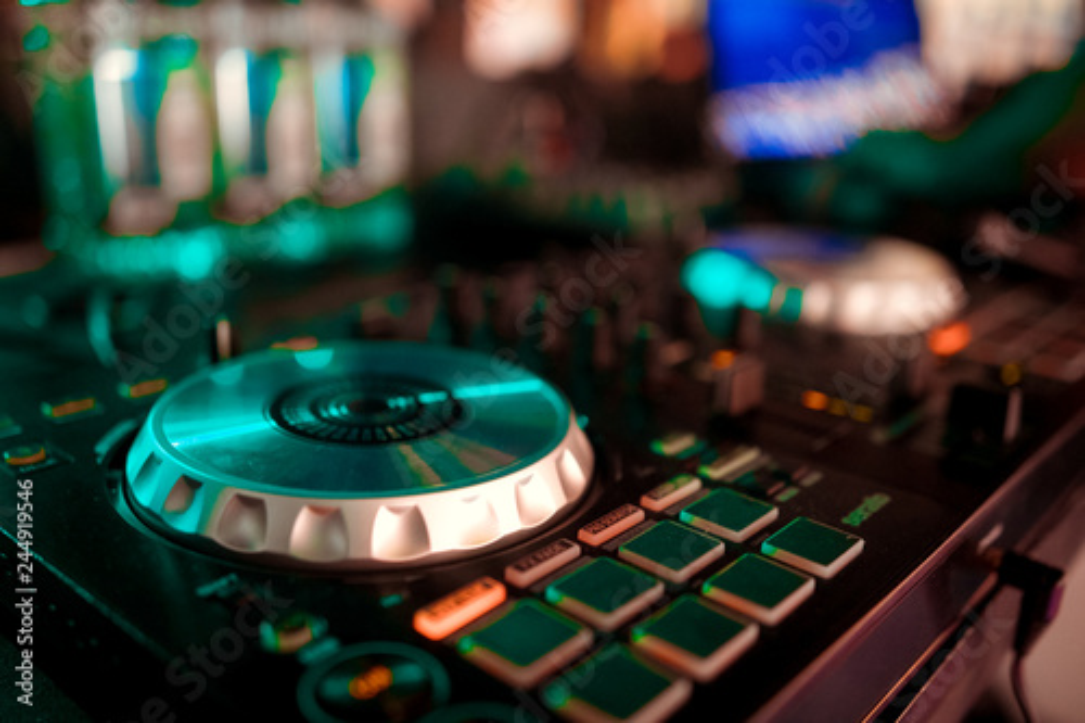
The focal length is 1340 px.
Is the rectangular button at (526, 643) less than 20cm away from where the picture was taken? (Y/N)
N.
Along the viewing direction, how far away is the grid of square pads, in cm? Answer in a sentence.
The grid of square pads lies at roughly 33.8cm from the camera.
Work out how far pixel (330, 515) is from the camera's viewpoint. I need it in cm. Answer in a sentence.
The estimated depth of pixel (330, 515) from the camera is 35.3cm.
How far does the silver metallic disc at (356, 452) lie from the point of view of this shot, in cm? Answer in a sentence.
The silver metallic disc at (356, 452) lies at roughly 37.7cm from the camera.
